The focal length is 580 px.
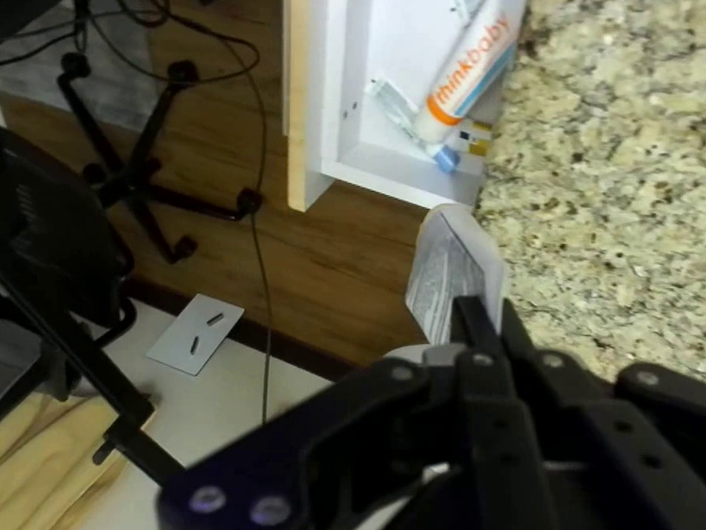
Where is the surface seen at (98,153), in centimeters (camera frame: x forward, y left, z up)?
(173.7, 74.2, 32.6)

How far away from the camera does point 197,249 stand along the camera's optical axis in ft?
6.455

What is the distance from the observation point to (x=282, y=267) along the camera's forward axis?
6.039ft

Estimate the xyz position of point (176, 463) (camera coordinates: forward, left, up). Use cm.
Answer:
(63.1, 18.8, -21.3)

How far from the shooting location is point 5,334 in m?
1.424

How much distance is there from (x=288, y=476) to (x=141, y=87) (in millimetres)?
1783

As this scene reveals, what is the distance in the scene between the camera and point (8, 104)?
1.997m

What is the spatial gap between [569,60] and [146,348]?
1.841 metres

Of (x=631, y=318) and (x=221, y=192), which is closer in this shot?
(x=631, y=318)

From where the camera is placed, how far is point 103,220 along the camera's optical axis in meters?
1.347

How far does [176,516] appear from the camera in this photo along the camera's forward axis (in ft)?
0.265

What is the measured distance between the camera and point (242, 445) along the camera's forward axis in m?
0.098

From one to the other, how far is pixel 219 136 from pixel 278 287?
513 millimetres

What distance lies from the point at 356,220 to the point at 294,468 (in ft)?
4.990

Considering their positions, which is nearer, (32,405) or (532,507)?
(532,507)

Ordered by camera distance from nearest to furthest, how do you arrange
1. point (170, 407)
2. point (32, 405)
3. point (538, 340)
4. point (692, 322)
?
point (692, 322) → point (538, 340) → point (32, 405) → point (170, 407)

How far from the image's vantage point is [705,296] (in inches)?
15.06

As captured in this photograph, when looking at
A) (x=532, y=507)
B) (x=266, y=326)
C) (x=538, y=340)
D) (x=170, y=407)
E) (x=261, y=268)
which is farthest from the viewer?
(x=266, y=326)

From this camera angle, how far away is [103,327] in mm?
1584

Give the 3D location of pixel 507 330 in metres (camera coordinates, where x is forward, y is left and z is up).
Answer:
(0.144, -0.039, -0.017)

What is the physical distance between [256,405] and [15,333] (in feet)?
2.217

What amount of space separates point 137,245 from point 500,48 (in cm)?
187.4

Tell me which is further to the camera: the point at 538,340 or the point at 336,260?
the point at 336,260
